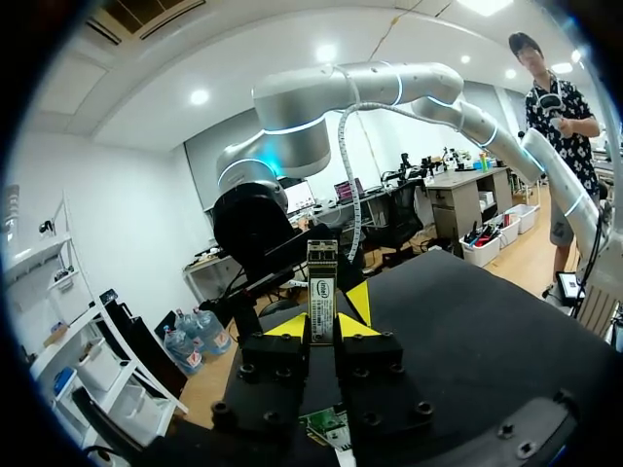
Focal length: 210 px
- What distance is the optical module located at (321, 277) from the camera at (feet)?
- That's 0.4 ft.
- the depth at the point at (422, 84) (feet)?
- I'd say 0.9 ft.
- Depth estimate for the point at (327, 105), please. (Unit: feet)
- I'd estimate 0.8 ft.
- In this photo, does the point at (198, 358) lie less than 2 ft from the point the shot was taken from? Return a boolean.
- false
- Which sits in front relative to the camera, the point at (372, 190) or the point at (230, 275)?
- the point at (372, 190)
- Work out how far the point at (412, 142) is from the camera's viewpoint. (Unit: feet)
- About 8.9 ft from the camera.
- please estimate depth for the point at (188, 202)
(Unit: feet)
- About 9.1 ft from the camera.
